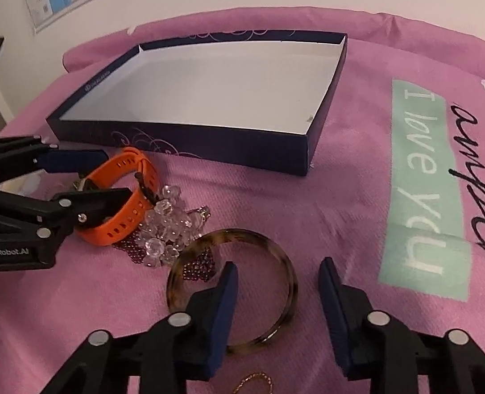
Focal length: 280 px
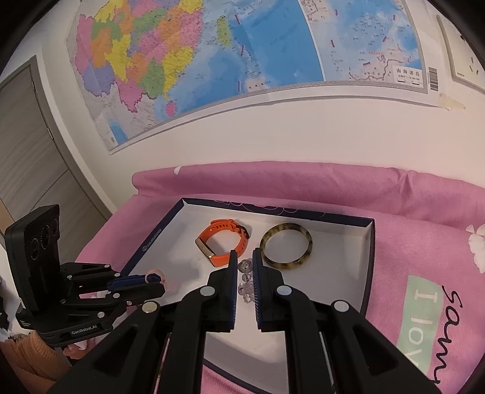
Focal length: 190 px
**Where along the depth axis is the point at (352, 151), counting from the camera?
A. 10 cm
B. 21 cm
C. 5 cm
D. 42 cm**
B

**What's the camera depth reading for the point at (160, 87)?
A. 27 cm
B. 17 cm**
A

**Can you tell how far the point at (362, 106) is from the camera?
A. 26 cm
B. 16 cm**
B

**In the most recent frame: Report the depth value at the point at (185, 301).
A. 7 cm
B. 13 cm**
A

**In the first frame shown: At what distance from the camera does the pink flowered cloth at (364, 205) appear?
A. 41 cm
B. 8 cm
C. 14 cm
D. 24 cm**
C

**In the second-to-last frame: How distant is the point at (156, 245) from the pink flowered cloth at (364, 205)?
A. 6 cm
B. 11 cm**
B

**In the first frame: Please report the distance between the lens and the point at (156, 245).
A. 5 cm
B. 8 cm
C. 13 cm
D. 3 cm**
C

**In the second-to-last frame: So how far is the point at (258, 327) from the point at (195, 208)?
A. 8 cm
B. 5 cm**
A

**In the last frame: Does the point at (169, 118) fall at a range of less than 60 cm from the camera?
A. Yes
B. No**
A

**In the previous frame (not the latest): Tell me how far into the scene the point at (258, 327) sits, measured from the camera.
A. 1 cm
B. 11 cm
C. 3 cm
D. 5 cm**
B

